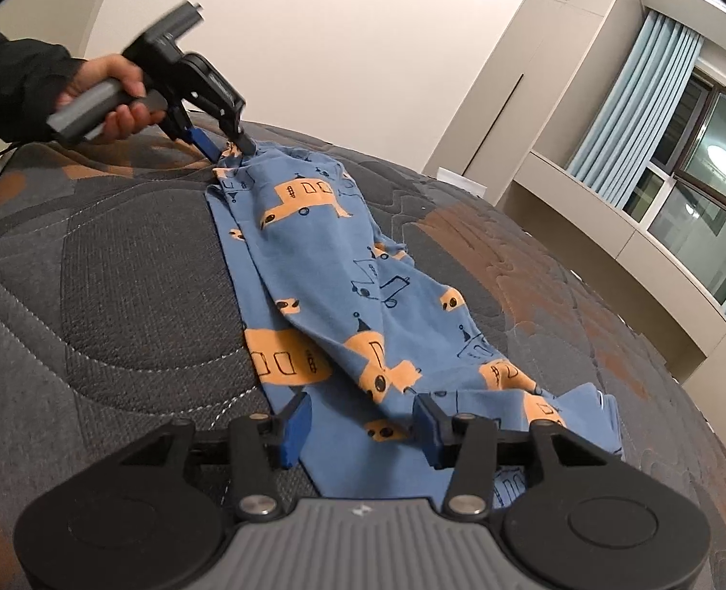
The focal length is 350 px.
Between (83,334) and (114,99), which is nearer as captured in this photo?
(83,334)

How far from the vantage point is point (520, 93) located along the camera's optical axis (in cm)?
160.2

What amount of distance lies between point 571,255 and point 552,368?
1779 mm

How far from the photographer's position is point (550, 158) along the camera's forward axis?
1.78 m

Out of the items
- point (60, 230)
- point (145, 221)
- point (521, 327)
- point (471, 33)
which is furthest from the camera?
point (471, 33)

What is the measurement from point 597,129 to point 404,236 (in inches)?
81.35

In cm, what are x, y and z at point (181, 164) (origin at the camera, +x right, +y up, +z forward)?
(-19.0, 14.0, 32.4)

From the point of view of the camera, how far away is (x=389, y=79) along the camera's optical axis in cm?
156.7

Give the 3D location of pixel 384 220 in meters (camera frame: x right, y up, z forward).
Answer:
(0.028, 0.097, 0.463)

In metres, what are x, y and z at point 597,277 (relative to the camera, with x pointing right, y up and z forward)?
(1.315, 0.114, 1.701)

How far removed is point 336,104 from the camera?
5.036ft

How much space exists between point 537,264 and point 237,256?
776 millimetres

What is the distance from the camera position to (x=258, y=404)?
0.500 ft

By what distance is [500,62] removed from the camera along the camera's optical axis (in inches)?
64.96

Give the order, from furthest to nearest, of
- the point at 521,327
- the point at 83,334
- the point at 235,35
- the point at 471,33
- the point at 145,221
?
the point at 471,33, the point at 235,35, the point at 521,327, the point at 145,221, the point at 83,334

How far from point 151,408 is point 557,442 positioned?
0.14 metres

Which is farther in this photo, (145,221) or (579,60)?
(579,60)

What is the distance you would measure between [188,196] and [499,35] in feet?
7.30

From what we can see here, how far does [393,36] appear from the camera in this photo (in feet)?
4.58

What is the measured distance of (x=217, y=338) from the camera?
0.560ft

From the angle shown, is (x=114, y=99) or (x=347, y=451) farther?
(x=114, y=99)

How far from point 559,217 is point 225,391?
2.13 m

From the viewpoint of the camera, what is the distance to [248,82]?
1251mm
